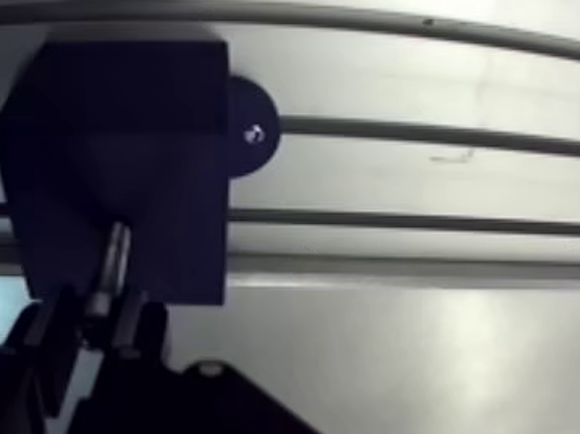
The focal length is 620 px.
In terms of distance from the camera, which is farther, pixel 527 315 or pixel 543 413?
pixel 543 413

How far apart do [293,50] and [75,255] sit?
115 mm

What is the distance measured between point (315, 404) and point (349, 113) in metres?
0.196

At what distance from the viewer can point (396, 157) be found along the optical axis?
276mm

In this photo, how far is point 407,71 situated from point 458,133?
44mm

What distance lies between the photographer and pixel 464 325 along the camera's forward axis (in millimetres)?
337

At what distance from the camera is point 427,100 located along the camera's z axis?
0.848ft

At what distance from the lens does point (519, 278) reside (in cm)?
32.2

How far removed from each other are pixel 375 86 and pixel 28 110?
5.47 inches

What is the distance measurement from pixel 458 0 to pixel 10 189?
0.181 metres

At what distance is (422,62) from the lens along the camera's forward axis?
0.812ft

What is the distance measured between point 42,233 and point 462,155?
185 millimetres

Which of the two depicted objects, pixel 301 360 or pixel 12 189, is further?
pixel 301 360

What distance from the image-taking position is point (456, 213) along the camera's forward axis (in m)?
0.299

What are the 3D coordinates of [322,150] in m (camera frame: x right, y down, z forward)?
(0.014, -0.029, 0.272)

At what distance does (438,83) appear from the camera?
253 millimetres

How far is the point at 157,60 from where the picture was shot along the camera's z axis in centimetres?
21.8

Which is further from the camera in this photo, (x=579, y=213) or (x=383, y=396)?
(x=383, y=396)

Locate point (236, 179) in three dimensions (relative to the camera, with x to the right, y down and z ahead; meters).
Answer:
(-0.024, -0.017, 0.278)

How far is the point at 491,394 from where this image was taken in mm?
383

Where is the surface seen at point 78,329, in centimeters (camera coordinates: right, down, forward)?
(-5.7, 3.0, 15.8)

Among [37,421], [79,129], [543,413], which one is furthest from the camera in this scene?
[543,413]

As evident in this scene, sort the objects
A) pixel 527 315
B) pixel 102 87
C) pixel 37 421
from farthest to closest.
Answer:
pixel 527 315
pixel 102 87
pixel 37 421
